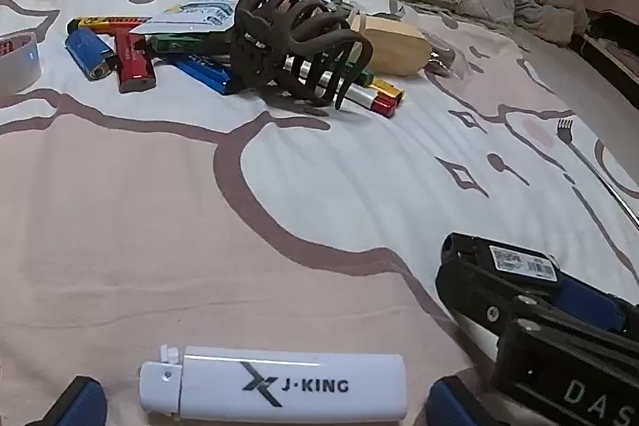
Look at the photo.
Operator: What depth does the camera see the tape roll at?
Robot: The tape roll sits about 17.4cm away.
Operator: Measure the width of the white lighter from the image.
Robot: About 2.0cm.
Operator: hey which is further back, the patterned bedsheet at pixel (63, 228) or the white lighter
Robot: The patterned bedsheet is the farther one.
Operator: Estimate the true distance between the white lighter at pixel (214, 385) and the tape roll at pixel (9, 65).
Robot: About 22.1cm, straight-line.
